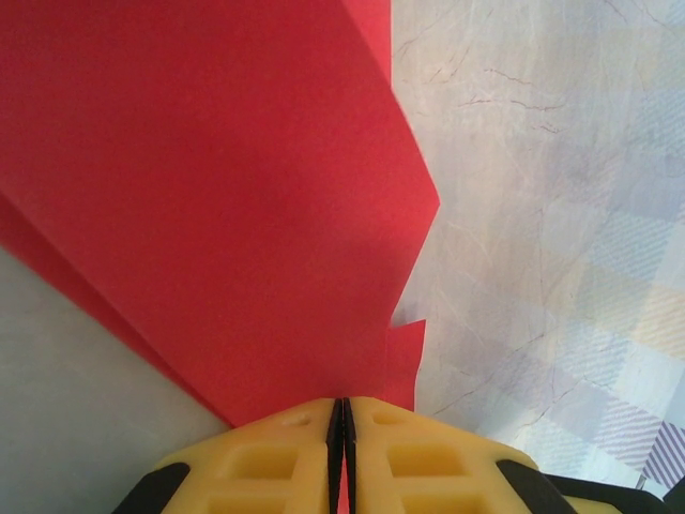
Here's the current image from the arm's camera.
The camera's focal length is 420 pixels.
Is the spot at (x=602, y=448) more in the foreground than the red paper located at (x=213, y=192)? Write 1 for yes and 0 for no. 0
Nearer to camera: the spot at (x=587, y=392), or the spot at (x=400, y=76)? the spot at (x=400, y=76)
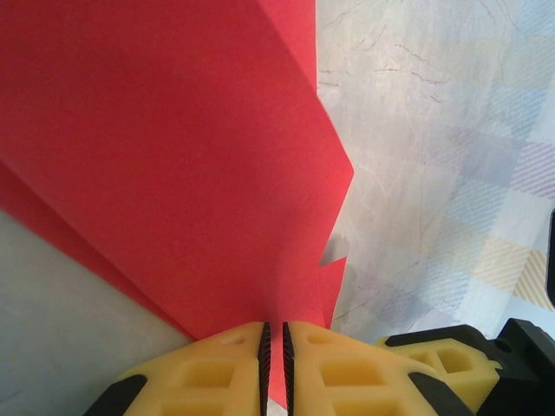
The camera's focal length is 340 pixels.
Is the folded paper located at (x=173, y=156) more in the foreground than the spot at (x=480, y=118)? Write 1 for yes and 0 for no. 1
Nearer to camera: the spot at (x=425, y=205), or the spot at (x=358, y=379)? the spot at (x=358, y=379)
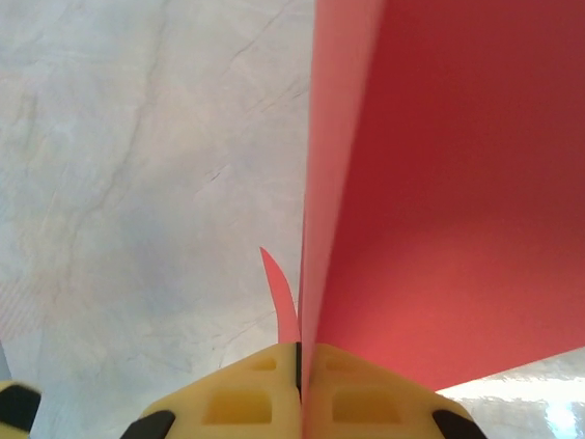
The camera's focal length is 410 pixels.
Is the spot at (x=53, y=266) more in the foreground than the spot at (x=528, y=91)? Write 1 for yes and 0 for no. 0
Nearer to camera: the spot at (x=74, y=75), or the paper located at (x=467, y=169)? the paper located at (x=467, y=169)
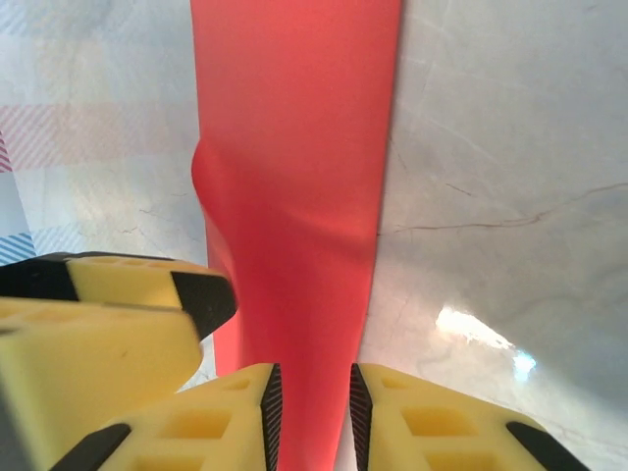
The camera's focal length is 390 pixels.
Is the paper located at (x=294, y=147) more in the foreground than the spot at (x=513, y=23)? Write 1 for yes and 0 for no. 0
Nearer to camera: the spot at (x=576, y=242), or the spot at (x=217, y=355)? the spot at (x=576, y=242)
